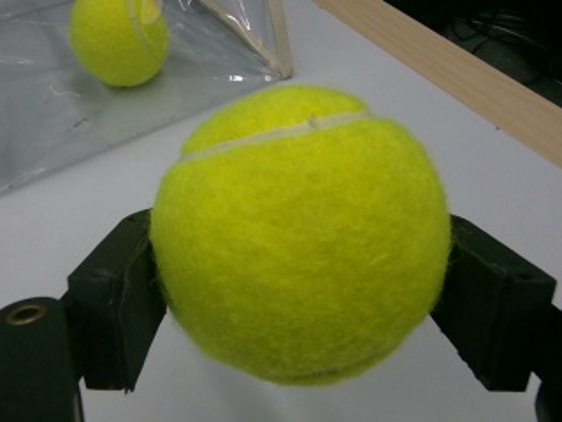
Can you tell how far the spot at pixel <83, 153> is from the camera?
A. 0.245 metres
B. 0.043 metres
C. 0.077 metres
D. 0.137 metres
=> A
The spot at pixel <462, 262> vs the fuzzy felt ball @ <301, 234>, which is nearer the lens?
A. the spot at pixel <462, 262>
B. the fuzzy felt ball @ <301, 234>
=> B
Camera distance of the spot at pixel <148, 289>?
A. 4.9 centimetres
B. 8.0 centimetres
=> B
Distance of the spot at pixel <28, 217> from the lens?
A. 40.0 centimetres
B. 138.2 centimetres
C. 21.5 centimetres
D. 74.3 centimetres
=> C
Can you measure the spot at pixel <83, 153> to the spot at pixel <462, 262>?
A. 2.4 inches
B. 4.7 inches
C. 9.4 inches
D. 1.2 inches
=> C
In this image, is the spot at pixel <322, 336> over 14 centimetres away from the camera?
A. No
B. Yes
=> A
